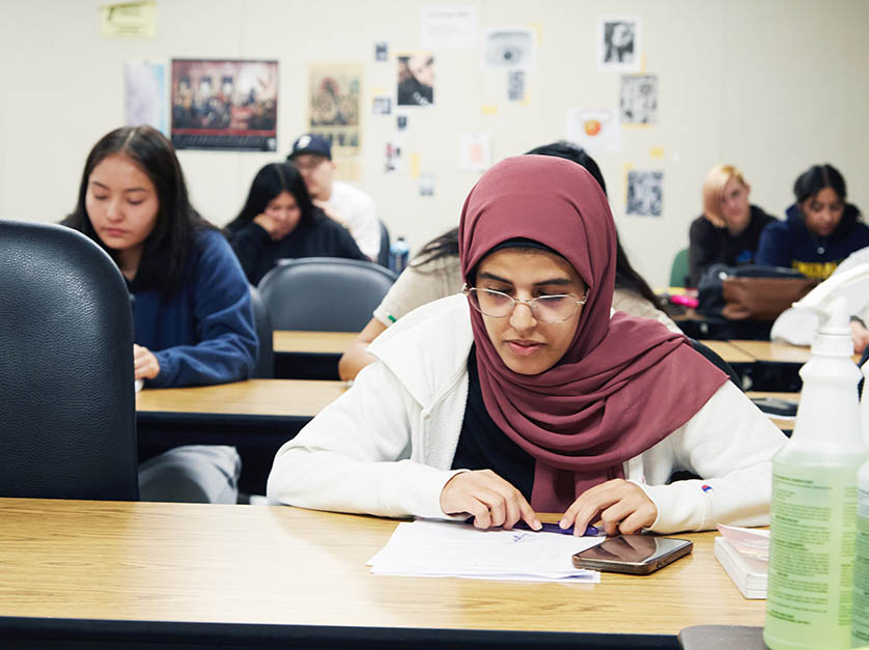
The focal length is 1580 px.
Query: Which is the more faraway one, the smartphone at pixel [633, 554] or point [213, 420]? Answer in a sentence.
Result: Of the pair the smartphone at pixel [633, 554] and point [213, 420], the one farther out is point [213, 420].
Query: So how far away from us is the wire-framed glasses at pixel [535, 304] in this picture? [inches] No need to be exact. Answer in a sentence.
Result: Looking through the camera, the wire-framed glasses at pixel [535, 304] is about 76 in away.
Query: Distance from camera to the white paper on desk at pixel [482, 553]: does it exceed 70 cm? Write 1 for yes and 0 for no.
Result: 1
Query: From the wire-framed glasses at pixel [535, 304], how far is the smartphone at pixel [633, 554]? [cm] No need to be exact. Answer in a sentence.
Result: distance from the wire-framed glasses at pixel [535, 304] to the smartphone at pixel [633, 554] is roughly 36 cm
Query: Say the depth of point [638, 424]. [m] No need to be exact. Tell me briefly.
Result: The camera sees point [638, 424] at a depth of 1.95 m.
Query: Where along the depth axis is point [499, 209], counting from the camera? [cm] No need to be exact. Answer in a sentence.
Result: In this image, the depth of point [499, 209] is roughly 195 cm.
